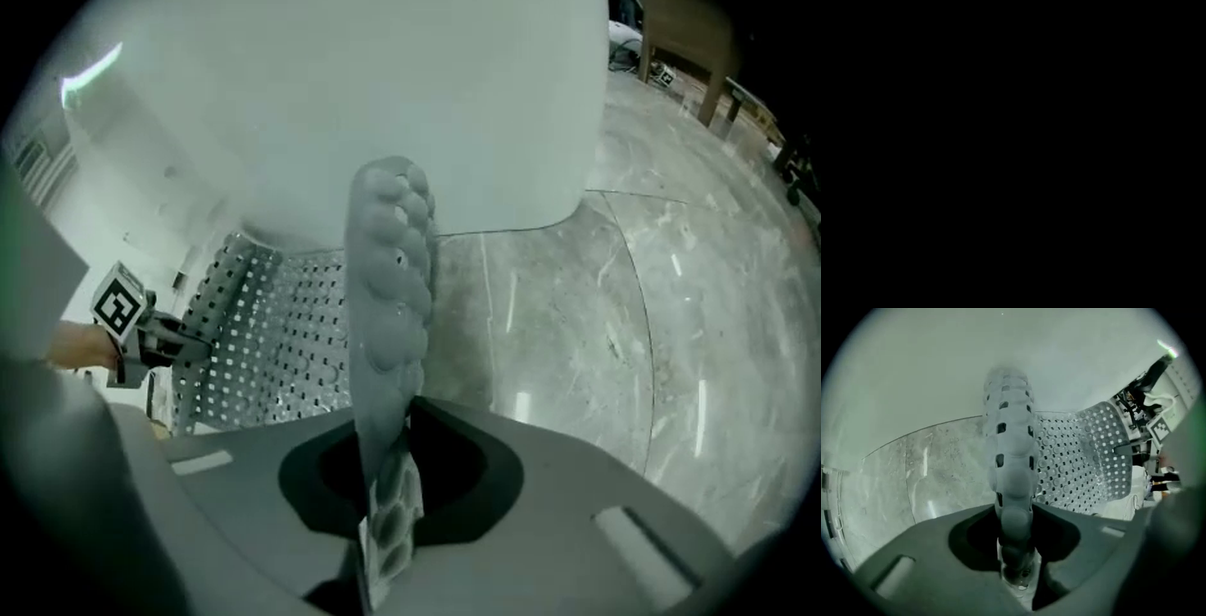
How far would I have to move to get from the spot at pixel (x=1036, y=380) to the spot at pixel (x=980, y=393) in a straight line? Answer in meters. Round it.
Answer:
~0.11 metres
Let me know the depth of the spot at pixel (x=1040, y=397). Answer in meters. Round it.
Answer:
~0.19 metres
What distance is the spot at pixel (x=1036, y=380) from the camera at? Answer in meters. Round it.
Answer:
~0.15 metres
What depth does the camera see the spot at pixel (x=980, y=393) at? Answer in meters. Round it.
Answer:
~0.15 metres
